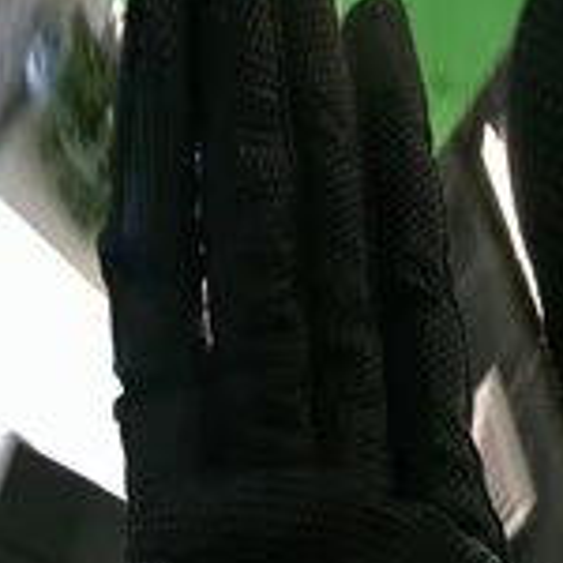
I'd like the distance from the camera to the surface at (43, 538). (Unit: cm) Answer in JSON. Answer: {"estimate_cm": 78}
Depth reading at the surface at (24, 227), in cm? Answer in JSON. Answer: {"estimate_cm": 259}
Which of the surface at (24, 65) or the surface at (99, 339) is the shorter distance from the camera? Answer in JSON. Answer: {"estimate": "surface at (24, 65)"}
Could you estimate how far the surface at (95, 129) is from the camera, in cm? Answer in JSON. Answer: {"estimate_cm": 276}
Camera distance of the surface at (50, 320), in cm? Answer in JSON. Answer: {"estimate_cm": 278}
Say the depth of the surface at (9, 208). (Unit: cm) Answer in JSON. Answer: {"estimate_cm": 255}
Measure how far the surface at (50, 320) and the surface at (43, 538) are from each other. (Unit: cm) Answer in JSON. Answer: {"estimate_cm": 226}
